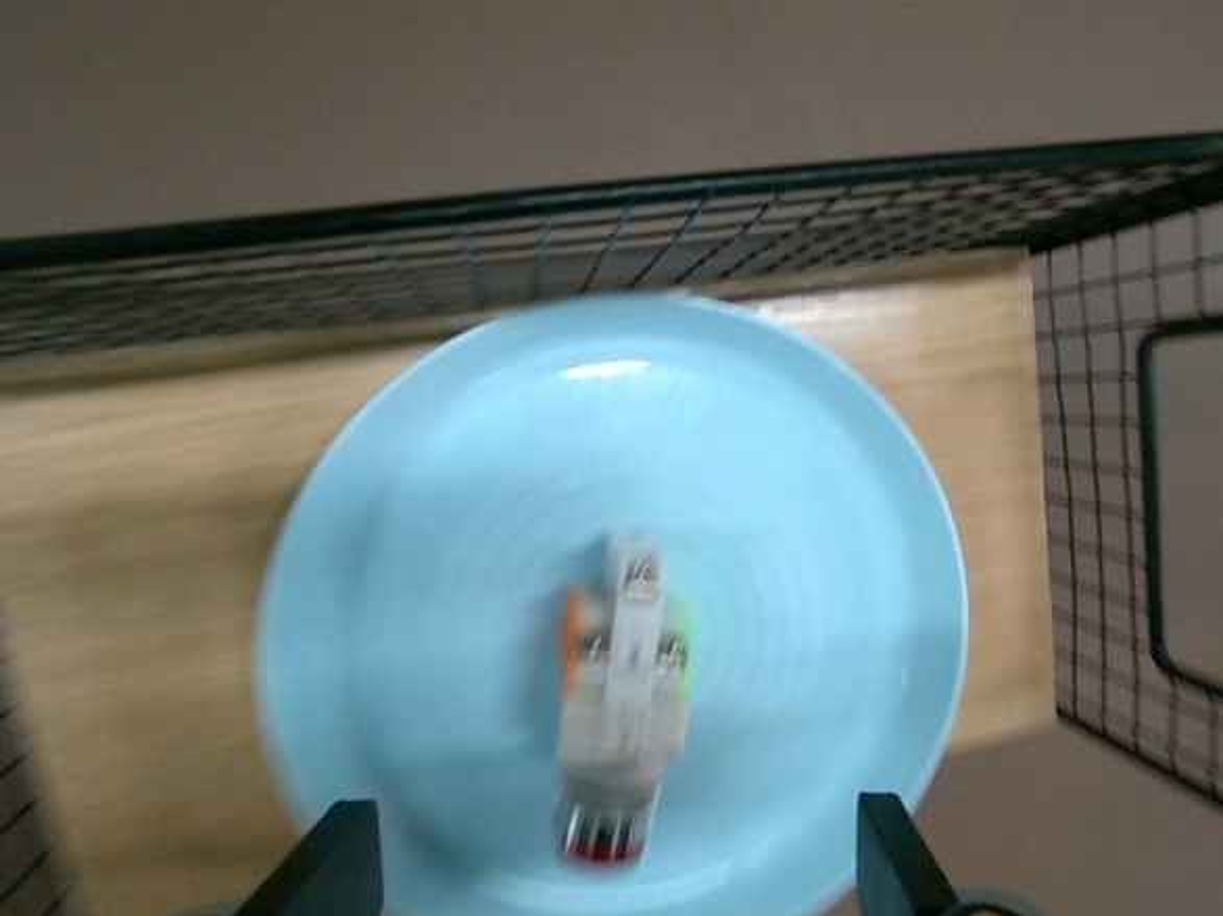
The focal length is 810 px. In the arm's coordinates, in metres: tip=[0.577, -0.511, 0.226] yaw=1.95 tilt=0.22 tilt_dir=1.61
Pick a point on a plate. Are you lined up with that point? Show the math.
Plate: at (679, 418)
Where the gripper would land: (604, 748)
Offset right in the picture ≈ 0.029 m
Offset up in the picture ≈ 0.077 m
Picture right, in the arm's axes = (cos(yaw), sin(yaw)) = (cos(1.95), sin(1.95)) = (-0.370, 0.929)
Picture up, in the arm's axes = (-sin(yaw), cos(yaw)) = (-0.929, -0.370)
Move = offset right × picture right + offset up × picture up = 0.029 × (-0.370, 0.929) + 0.077 × (-0.929, -0.370) = (-0.082, -0.002) m
Target = tip + move = (0.577, -0.511) + (-0.082, -0.002) = (0.495, -0.513) m
Length of the move = √((-0.082)² + (-0.002)²) = 0.082 m
Lined up (within 0.02 m)? 0.082 ≥ 0.02, so no
